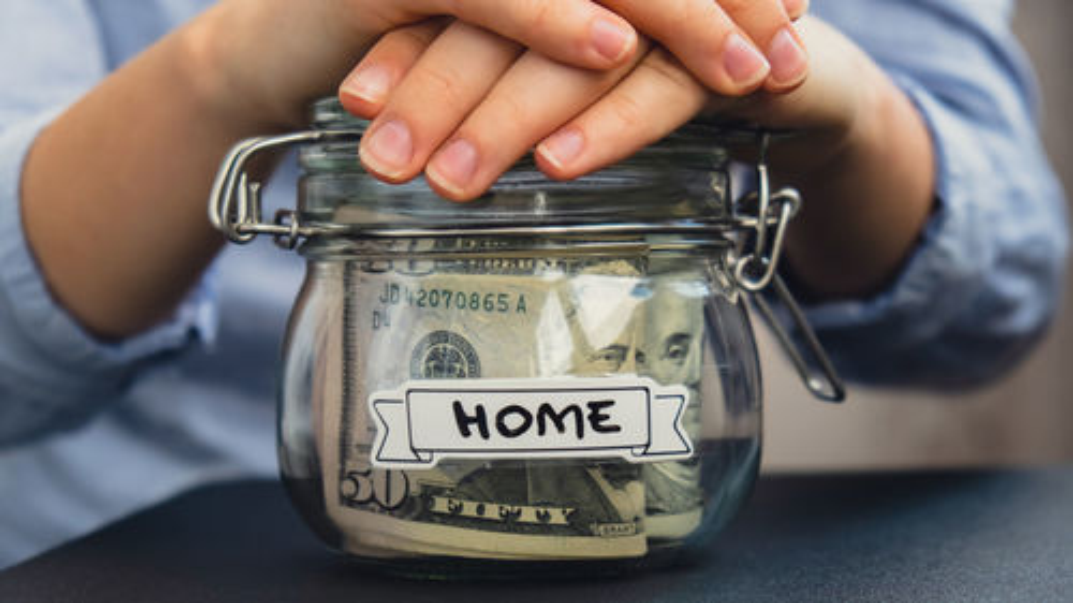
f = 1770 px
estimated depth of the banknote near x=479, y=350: 0.38 metres
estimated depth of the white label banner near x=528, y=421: 0.37 metres
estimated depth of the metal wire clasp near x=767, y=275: 0.42 metres
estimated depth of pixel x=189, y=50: 0.47 metres
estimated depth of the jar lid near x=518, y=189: 0.39 metres
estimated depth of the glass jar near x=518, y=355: 0.38 metres
